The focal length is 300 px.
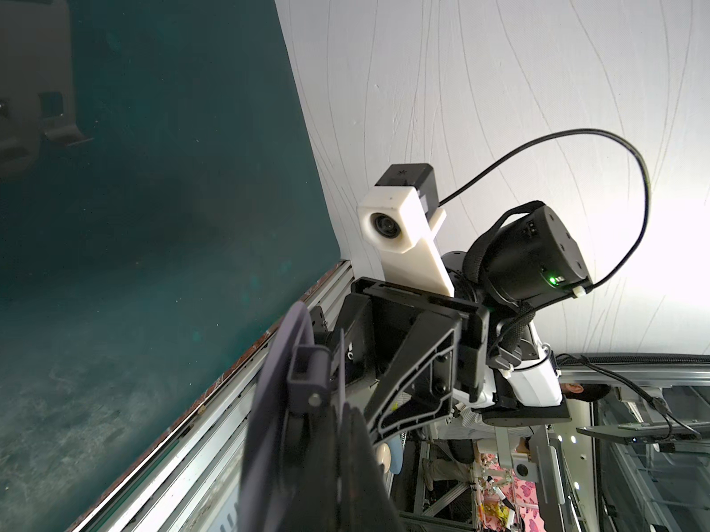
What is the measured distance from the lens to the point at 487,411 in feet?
1.318

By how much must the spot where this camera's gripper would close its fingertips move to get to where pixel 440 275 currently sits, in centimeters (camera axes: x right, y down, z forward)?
(5.8, -4.2, 9.9)

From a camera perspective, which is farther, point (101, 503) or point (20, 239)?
point (101, 503)

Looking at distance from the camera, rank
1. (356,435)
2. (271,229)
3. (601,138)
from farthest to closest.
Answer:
(601,138), (271,229), (356,435)

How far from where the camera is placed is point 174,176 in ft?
1.035

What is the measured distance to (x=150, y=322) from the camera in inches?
10.80

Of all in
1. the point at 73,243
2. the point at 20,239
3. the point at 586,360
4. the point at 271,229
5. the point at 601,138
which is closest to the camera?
the point at 20,239

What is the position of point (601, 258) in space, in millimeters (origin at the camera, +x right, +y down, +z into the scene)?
(470, -15, 590)

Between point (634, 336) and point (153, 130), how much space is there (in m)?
0.868

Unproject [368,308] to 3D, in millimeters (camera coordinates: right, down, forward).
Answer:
(9, 28, 216)

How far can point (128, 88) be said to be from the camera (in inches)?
10.91

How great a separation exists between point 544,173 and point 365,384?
55.4 cm

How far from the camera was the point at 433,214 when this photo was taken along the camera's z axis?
7.74 inches

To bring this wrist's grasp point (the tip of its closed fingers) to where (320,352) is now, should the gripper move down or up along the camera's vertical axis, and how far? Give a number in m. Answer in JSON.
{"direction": "up", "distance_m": 0.018}

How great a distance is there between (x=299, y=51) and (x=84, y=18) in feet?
1.486

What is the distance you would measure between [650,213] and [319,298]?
24.05 inches

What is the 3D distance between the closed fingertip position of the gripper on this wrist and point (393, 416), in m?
0.097

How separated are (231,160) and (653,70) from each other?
669 mm

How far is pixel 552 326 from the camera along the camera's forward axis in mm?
660

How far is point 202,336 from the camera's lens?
0.326m

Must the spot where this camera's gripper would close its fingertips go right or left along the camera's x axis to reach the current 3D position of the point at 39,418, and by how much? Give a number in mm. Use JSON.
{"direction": "left", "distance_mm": 212}

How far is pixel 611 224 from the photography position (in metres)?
0.567

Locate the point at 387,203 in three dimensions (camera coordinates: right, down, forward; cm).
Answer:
(1.8, -3.4, 17.3)

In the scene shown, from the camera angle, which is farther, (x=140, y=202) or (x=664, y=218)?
(x=664, y=218)

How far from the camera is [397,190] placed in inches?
6.97

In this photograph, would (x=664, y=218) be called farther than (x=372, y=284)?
Yes

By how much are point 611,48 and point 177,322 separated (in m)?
0.736
